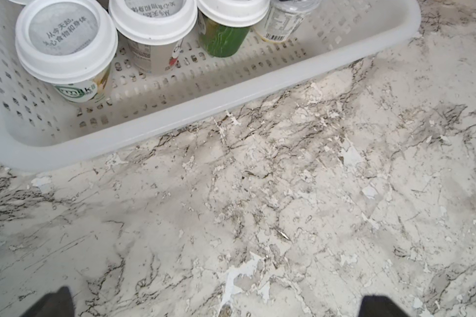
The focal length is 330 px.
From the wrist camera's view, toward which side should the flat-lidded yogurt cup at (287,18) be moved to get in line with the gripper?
Left
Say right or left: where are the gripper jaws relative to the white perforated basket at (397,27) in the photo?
Left
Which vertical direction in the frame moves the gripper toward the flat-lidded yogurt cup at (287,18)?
Up
